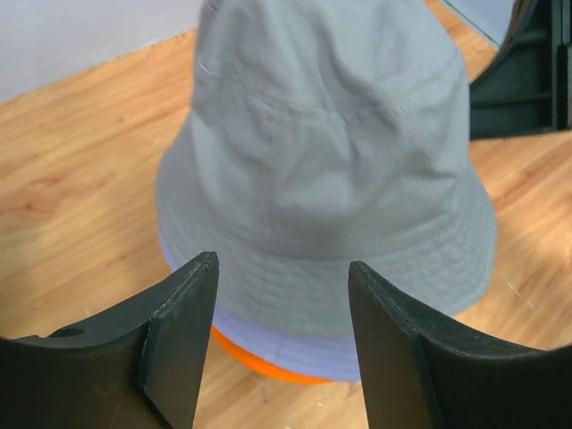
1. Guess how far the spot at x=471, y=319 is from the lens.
Roughly 0.410 m
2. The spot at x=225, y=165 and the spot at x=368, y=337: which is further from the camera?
The spot at x=225, y=165
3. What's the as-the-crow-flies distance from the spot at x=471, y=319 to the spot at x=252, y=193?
Roughly 0.326 m
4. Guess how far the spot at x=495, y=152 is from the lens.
Roughly 0.517 m
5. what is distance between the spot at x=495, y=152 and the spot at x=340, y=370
Roughly 0.410 m
